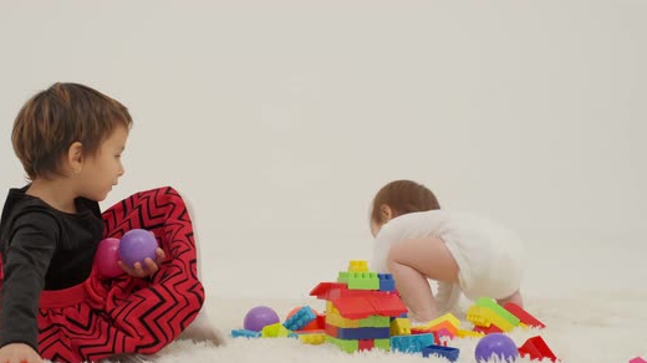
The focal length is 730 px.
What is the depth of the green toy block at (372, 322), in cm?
202.3
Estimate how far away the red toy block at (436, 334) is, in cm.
220.7
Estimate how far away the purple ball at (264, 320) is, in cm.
243.2
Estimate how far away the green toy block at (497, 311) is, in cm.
243.8
